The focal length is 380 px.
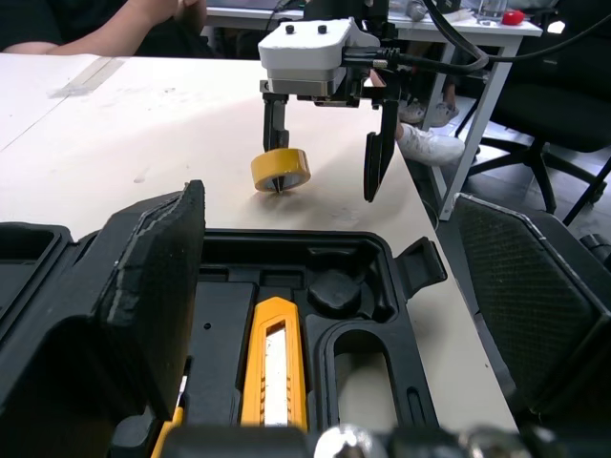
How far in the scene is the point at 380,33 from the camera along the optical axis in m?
0.266

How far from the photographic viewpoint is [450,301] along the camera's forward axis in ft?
0.734

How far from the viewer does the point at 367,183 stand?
278 mm

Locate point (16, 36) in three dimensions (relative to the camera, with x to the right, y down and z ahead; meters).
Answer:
(-0.543, -0.360, 0.706)

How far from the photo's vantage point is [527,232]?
0.070 metres

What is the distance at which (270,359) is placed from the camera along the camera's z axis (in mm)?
176

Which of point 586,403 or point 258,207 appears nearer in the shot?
point 586,403

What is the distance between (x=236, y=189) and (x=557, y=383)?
0.279m

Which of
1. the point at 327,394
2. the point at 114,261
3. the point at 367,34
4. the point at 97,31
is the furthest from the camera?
the point at 97,31

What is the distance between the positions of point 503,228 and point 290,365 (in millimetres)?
124

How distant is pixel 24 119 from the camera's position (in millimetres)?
420

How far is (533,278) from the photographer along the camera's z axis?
0.222ft

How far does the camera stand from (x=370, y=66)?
221 mm

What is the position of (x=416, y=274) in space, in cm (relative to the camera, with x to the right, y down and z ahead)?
(6.0, 2.5, 20.4)

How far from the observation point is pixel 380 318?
200 mm

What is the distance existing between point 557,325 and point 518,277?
0.012 m

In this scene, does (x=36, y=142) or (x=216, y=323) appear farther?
(x=36, y=142)

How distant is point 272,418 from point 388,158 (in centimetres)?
18.9

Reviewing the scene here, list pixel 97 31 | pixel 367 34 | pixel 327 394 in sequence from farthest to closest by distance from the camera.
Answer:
pixel 97 31 > pixel 367 34 > pixel 327 394

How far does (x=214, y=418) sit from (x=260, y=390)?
2.2cm

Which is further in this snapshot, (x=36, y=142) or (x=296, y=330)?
(x=36, y=142)

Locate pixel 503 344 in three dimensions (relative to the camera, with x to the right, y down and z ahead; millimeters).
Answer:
(42, 25, 78)

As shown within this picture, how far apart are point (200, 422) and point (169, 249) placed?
109 mm
